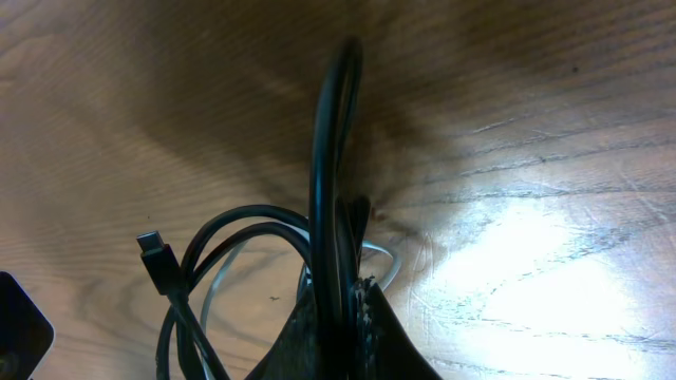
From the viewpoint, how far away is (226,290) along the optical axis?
0.777ft

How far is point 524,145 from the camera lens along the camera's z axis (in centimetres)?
12.9

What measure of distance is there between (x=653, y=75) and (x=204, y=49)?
190 millimetres

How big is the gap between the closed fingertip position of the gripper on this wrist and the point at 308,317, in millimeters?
23

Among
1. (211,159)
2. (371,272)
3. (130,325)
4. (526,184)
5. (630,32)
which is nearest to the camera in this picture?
(630,32)

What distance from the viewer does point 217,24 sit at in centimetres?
17.4

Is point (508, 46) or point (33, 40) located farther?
point (33, 40)

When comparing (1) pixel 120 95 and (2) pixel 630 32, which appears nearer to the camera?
(2) pixel 630 32

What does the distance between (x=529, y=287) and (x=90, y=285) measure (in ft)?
1.228

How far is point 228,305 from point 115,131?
14.6 cm

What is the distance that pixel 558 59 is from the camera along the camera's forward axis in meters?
0.117

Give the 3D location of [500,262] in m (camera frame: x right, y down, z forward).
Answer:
(0.071, 0.032, 0.147)

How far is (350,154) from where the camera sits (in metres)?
0.163

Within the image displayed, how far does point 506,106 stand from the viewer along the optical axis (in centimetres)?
12.8

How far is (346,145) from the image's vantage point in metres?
0.162

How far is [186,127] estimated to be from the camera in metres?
0.206

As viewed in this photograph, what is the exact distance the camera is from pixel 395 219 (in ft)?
0.533

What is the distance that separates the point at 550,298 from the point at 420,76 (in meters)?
0.107

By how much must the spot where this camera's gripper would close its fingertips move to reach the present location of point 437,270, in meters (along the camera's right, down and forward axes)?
(0.049, 0.004, 0.066)

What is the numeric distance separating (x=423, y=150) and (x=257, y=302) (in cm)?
15.0

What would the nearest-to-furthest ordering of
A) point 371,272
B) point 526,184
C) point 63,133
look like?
point 526,184, point 371,272, point 63,133

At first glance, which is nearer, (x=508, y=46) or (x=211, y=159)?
(x=508, y=46)

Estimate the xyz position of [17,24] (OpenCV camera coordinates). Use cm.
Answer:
(-23.4, -12.1, 25.1)

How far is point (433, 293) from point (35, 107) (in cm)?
33.1

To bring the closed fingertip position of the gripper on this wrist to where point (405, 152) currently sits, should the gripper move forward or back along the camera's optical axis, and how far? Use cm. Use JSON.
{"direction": "forward", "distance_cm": 5.6}

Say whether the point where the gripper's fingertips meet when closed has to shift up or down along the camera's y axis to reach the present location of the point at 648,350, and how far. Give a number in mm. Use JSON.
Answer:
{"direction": "down", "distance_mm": 28}

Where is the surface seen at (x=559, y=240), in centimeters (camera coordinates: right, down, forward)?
(8.8, 2.0, 13.4)
